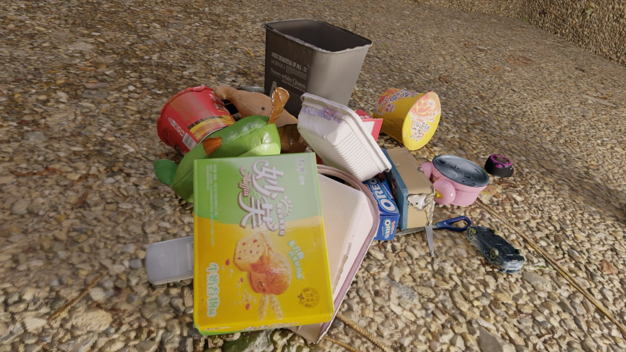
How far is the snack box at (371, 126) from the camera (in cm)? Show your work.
Edge pixels: (365, 112), (318, 164)
True span ≈ 14.4 cm
Apparent span = √((365 - 318)² + (164 - 112)²) = 70 px
Focal length ≈ 450 px
Depth = focal length × true span / apparent span = 450 × 14.4 / 70 = 92.6 cm
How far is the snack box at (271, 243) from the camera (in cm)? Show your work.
Edge pixels: (263, 155), (263, 329)
True span ≈ 21.5 cm
Apparent span = 329 - 155 = 174 px
Depth = focal length × true span / apparent span = 450 × 21.5 / 174 = 55.6 cm
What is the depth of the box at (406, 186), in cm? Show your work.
Edge pixels: (400, 147), (421, 227)
True span ≈ 15.1 cm
Apparent span = √((421 - 400)² + (227 - 147)²) = 83 px
Depth = focal length × true span / apparent span = 450 × 15.1 / 83 = 81.9 cm
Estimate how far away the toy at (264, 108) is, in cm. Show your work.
Edge pixels: (224, 86), (301, 152)
True span ≈ 19.5 cm
Apparent span = √((301 - 224)² + (152 - 86)²) = 101 px
Depth = focal length × true span / apparent span = 450 × 19.5 / 101 = 86.9 cm
